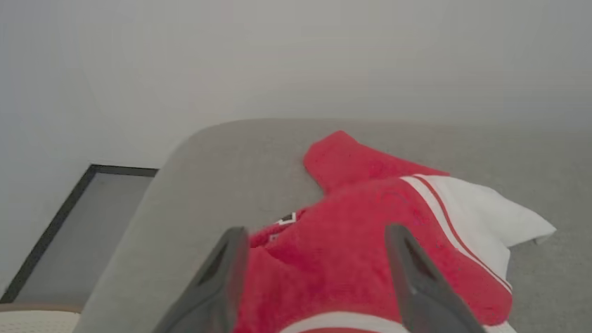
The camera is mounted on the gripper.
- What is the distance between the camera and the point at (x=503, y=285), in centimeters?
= 21
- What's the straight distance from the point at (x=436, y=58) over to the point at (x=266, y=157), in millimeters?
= 256
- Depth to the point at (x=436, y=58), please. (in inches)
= 17
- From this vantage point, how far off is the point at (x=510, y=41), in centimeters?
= 40
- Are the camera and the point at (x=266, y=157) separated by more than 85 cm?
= Nope
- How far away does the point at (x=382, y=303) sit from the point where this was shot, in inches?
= 7
